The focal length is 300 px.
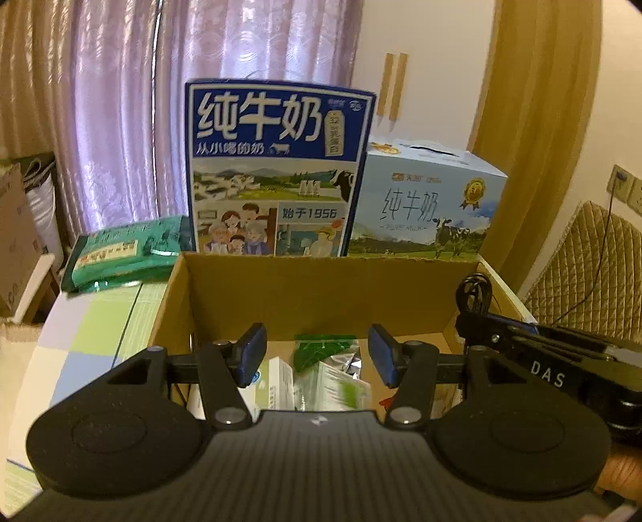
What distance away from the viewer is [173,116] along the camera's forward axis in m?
1.055

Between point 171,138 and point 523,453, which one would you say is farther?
point 171,138

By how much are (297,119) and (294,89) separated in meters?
0.037

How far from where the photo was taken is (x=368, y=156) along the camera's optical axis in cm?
37.3

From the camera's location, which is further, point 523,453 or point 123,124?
point 123,124

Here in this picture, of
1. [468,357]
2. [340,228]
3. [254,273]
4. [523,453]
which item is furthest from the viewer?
[340,228]

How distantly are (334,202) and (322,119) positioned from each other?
117mm

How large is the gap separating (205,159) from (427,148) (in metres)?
0.345

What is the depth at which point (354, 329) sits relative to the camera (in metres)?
0.362

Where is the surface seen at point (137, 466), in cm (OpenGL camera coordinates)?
(-3.4, -4.0, -3.8)

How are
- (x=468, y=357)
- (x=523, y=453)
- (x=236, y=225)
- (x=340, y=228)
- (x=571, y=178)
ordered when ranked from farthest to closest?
(x=571, y=178)
(x=340, y=228)
(x=236, y=225)
(x=468, y=357)
(x=523, y=453)

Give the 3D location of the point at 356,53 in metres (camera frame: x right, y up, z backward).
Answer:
(0.155, 0.855, -1.050)

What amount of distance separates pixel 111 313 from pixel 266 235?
25.0 centimetres

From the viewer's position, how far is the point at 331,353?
30.2cm

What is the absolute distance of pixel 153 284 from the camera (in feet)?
1.310

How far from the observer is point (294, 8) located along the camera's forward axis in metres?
0.916

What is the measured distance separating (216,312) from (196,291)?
0.036 meters

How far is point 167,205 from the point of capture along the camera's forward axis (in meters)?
1.266

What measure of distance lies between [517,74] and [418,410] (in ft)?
2.348

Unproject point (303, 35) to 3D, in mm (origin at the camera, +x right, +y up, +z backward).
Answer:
(-65, 913, -994)

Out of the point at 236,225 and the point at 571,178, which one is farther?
the point at 571,178

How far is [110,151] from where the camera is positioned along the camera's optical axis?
104.0 centimetres

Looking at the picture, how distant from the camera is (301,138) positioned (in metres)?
0.340
